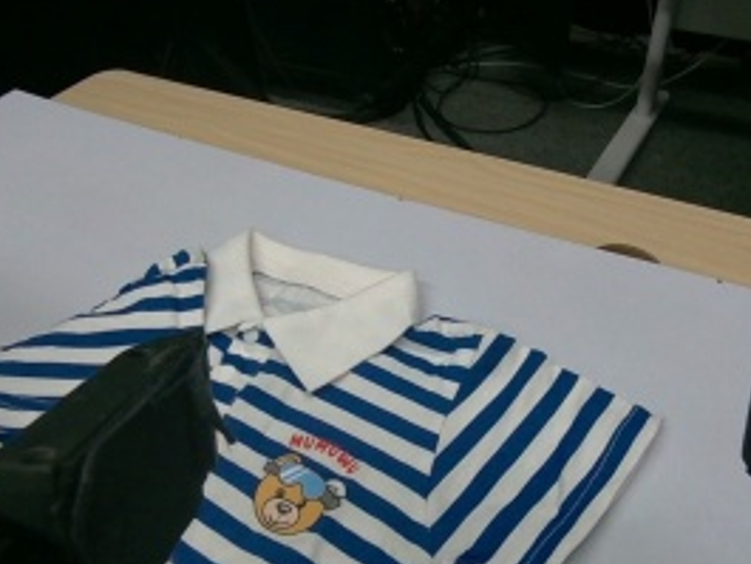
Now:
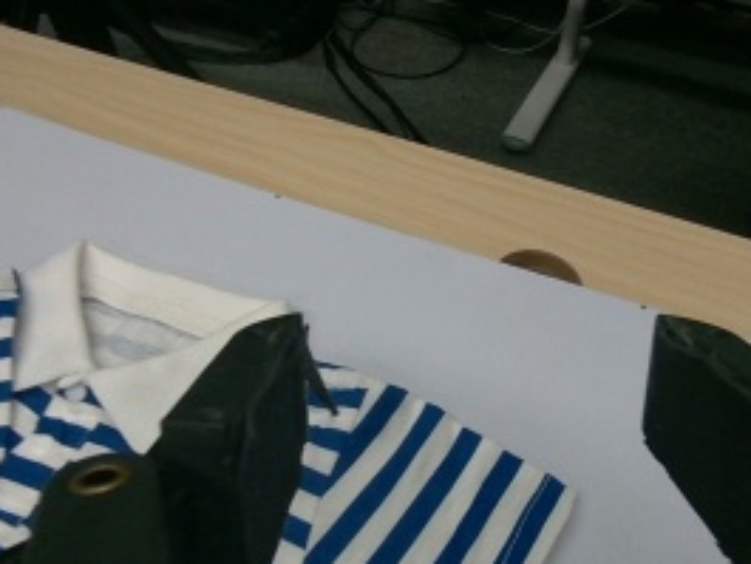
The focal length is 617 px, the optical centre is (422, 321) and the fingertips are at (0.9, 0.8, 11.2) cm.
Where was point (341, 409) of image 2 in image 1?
[461, 351]
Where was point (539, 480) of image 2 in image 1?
[628, 410]
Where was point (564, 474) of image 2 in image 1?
[652, 404]
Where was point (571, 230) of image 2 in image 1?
[653, 229]
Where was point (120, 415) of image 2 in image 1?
[288, 351]
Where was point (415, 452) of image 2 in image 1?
[522, 385]
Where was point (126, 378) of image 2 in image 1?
[291, 323]
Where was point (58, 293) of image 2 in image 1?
[234, 266]
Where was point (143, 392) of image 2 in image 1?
[303, 334]
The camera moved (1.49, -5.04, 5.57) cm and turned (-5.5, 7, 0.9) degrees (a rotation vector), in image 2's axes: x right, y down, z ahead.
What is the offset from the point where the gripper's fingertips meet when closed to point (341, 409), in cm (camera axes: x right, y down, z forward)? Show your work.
Same point in image 1: (461, 351)
Lens distortion: small
With the camera's turn undone = (461, 351) rotated by (5.5, -7, -0.9) degrees = (385, 292)
Parallax in y = 292 - 409 = -117 px
Pixels from centre = 292 - 321 = -29 px
Depth = (focal length · move down - pixels from centre · move ahead) / parallax = (617 · (-5.04) - (-29) · 5.57) / (-117) = (-3109.68 - (-161.53)) / (-117) = -2948.15 / (-117) = 25.2 cm
Right of the camera = (x - centre x) · depth / focal length = (341 - 422) · 25.2 / 617 = -3.3 cm
Down from the camera = (y - centre y) · depth / focal length = (409 - 321) · 25.2 / 617 = 3.6 cm
From the fingertips = (right, down, depth) - fingertips = (-3.3, 3.6, 25.2) - (0.9, 0.8, 11.2) = (-4.2, 2.8, 14.0) cm
Between the fingers? no
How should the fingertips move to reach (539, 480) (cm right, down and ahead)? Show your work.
Same point in image 1: (628, 410)
Lens distortion: small
With the camera's turn undone = (628, 410) rotated by (5.5, -7, -0.9) degrees = (547, 346)
Parallax in y = 346 - 480 = -134 px
Pixels from centre = 346 - 321 = 25 px
Depth = (focal length · move down - pixels from centre · move ahead) / parallax = (617 · (-5.04) - 25 · 5.57) / (-134) = (-3109.68 - 139.25) / (-134) = -3248.93 / (-134) = 24.2 cm
Right of the camera = (x - centre x) · depth / focal length = (539 - 422) · 24.2 / 617 = 4.6 cm
Down from the camera = (y - centre y) · depth / focal length = (480 - 321) · 24.2 / 617 = 6.2 cm
From the fingertips = (right, down, depth) - fingertips = (4.6, 6.2, 24.2) - (0.9, 0.8, 11.2) = (3.7, 5.4, 13.0) cm
Between the fingers? no
